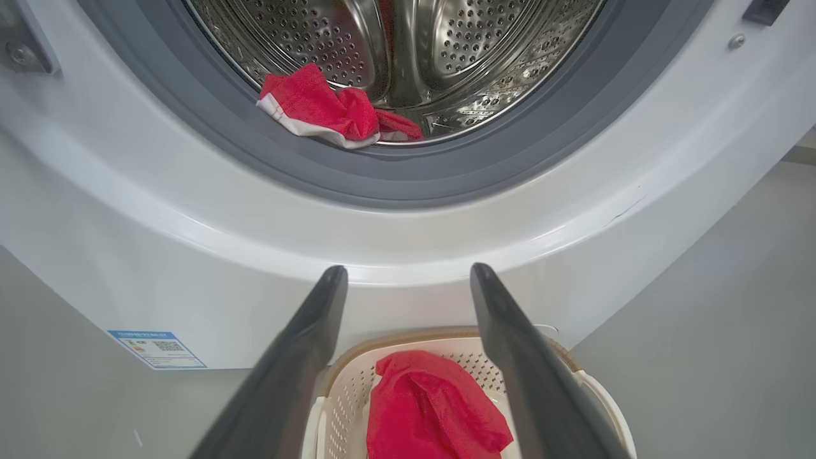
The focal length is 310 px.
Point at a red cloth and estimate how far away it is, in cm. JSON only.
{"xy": [435, 418], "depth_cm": 31.2}
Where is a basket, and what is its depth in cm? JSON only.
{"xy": [338, 415], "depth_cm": 33.4}
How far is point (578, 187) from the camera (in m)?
0.25
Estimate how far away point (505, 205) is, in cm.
25.8
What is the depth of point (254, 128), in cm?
20.3
